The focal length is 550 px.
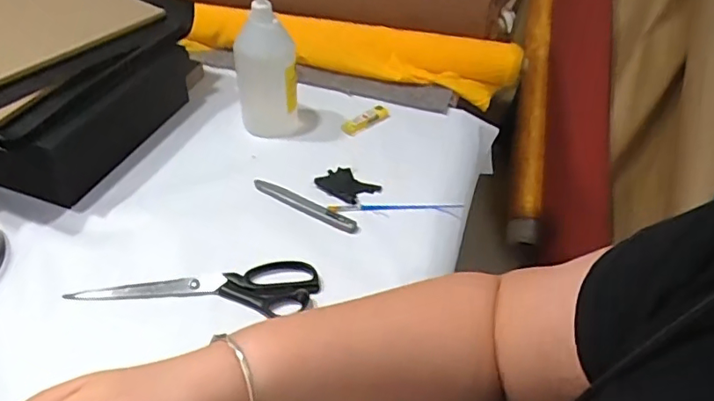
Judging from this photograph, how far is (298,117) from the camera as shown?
0.764 m

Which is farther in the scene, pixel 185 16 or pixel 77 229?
pixel 185 16

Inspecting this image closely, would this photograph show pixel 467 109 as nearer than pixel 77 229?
No

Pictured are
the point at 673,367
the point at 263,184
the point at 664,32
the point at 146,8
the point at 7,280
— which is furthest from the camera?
the point at 664,32

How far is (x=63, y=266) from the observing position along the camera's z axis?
57.9 cm

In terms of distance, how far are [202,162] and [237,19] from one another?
0.876ft

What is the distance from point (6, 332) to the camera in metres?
0.520

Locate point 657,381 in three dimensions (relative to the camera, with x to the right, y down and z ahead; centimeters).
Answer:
(12.5, 7.5, 23.0)

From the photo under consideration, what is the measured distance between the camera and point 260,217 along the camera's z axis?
659mm

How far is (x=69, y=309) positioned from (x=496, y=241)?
1.246 meters

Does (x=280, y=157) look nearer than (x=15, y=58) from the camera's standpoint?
Yes

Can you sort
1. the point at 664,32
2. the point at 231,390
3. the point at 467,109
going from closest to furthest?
the point at 231,390
the point at 467,109
the point at 664,32

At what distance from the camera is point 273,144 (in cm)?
73.7

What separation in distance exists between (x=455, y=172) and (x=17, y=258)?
1.931ft

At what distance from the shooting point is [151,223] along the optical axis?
63.8 cm

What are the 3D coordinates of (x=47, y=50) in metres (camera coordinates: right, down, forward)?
(-0.489, -0.237, 0.874)

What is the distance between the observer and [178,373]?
0.296 meters

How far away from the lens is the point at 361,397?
1.156ft

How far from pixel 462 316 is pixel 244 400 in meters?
0.153

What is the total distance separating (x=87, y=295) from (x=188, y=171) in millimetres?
207

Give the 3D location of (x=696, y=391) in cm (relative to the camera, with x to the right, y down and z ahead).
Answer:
(13.0, 7.3, 21.2)

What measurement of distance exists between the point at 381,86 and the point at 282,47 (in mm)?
215

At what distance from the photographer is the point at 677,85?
171.7 centimetres
